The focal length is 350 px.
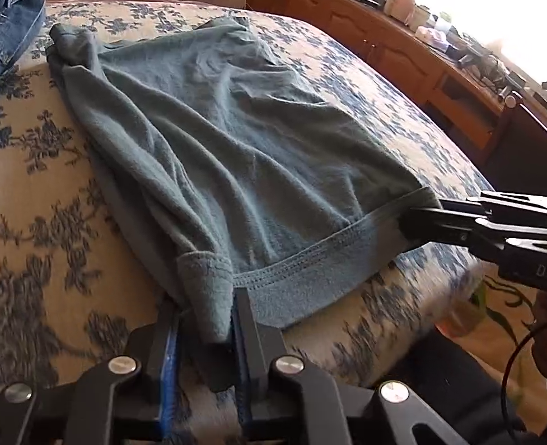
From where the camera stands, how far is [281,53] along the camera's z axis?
0.376 meters

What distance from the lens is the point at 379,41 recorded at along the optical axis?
138.9 centimetres

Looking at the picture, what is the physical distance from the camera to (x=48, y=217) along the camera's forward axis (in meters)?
0.137

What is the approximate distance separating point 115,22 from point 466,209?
0.375m

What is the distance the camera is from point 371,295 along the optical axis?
181 mm

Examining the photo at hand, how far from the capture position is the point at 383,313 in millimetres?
176

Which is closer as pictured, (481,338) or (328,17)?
(481,338)

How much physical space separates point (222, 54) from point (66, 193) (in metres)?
0.193

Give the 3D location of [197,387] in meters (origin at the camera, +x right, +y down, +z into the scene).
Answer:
(-0.026, 0.062, 0.117)

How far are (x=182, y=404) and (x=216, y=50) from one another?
27.5cm

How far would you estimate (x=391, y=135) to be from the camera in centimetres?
32.8

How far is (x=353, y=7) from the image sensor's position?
4.696 ft

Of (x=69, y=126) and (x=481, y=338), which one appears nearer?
(x=69, y=126)

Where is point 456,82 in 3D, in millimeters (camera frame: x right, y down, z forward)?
(765, -541, 1177)

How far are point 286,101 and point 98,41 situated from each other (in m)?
0.186

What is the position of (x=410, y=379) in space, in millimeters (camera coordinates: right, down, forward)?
(105, 113, 221)

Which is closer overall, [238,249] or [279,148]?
[238,249]

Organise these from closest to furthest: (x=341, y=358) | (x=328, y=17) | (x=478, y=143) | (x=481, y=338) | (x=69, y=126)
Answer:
1. (x=341, y=358)
2. (x=69, y=126)
3. (x=481, y=338)
4. (x=478, y=143)
5. (x=328, y=17)

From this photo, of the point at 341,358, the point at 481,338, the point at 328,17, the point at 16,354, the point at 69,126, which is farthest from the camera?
the point at 328,17

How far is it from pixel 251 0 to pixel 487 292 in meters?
2.220

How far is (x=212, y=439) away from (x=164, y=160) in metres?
0.127

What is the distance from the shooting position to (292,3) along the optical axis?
1.726 metres

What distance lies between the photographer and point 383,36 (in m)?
1.363
